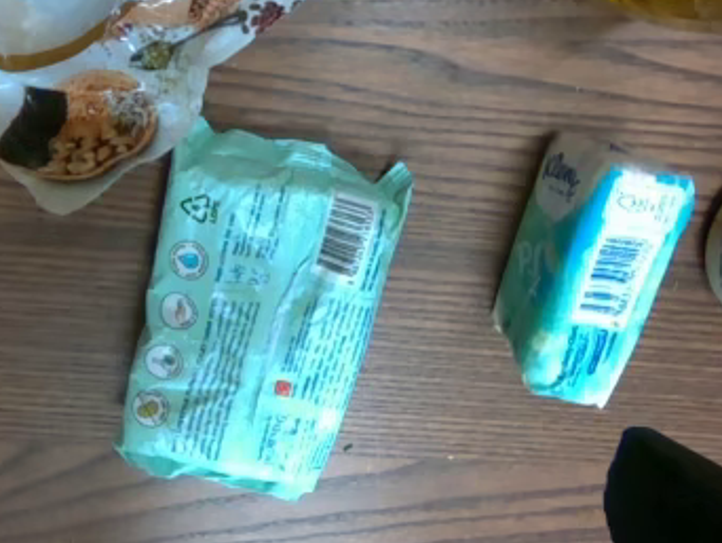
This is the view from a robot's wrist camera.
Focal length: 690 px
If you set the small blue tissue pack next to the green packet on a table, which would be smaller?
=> small blue tissue pack
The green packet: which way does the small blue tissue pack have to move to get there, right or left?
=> left
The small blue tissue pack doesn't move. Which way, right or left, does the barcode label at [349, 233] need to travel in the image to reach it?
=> right
